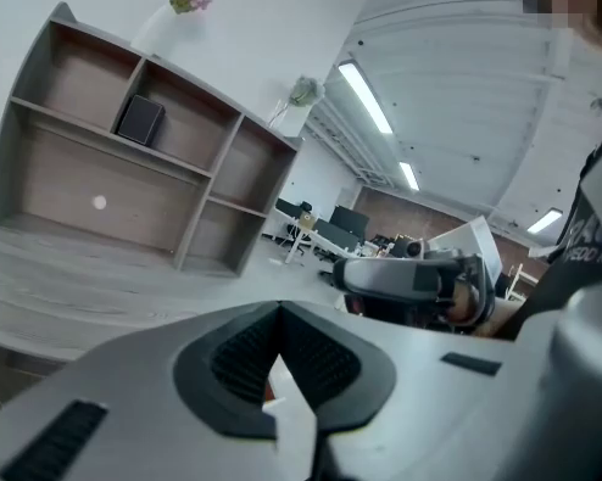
<question>How far is the spot at pixel (357, 203) from where the picture was taken in centimeters?</question>
<answer>About 460 cm.</answer>
<question>The spot at pixel (134, 291) is how far from the camera in centimeters?</question>
<answer>About 29 cm.</answer>
<question>The spot at pixel (207, 56) is how far from the spot at pixel (350, 96) in centimeters?</question>
<answer>About 196 cm.</answer>
<question>depth from camera for the spot at pixel (284, 152)
Report lengths in centimeters.</question>
<answer>About 56 cm.</answer>
<question>Of the spot at pixel (350, 96) and the spot at pixel (207, 56), which one is farther from the camera?</question>
<answer>The spot at pixel (350, 96).</answer>
<question>Report the point-to-point distance between the spot at pixel (399, 229) and the spot at pixel (357, 203). Report lengths in centimeters.</question>
<answer>About 121 cm.</answer>
